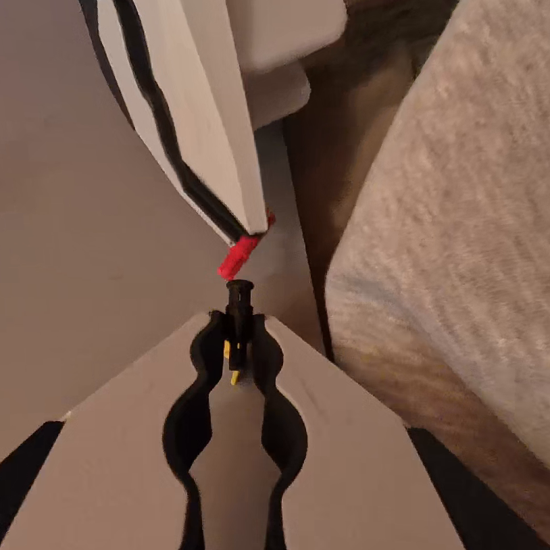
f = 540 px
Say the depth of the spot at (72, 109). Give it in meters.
roughly 0.251 m
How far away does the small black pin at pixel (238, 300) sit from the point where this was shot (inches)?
roughly 5.7 in
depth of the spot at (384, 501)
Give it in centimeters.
roughly 7.8 cm
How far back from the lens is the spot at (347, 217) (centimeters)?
roughly 19.9 cm
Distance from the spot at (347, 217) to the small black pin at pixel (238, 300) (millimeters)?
roughly 69 mm
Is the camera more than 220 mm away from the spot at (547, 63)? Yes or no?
no
